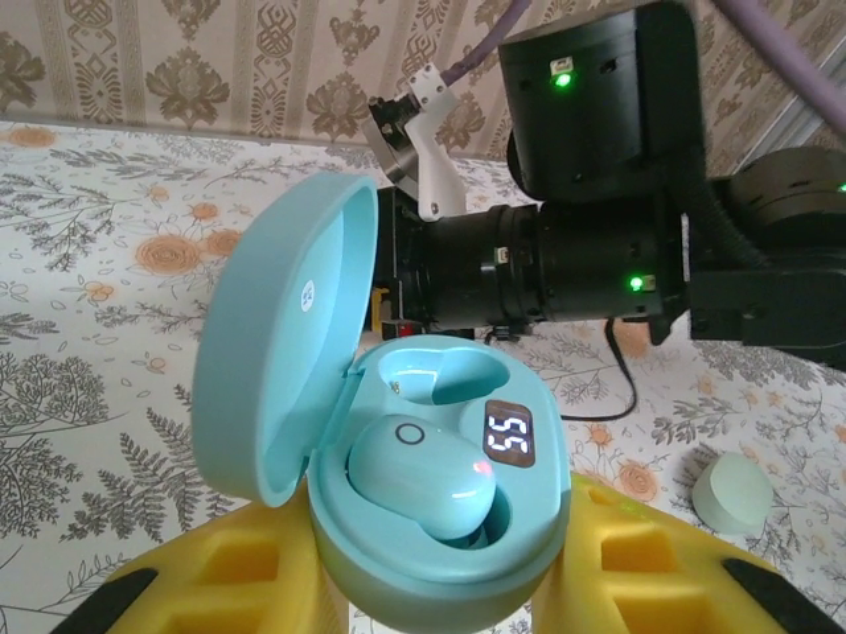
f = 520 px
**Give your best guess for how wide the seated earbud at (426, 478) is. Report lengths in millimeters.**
13 millimeters

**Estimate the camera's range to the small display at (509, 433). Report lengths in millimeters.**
84 millimeters

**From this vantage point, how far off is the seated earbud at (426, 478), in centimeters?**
6.6 centimeters

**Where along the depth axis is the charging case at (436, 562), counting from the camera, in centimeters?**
6.1 centimeters

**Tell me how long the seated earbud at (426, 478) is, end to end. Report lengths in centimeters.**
2.1 centimeters

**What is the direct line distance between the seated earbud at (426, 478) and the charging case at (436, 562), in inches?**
0.4 inches

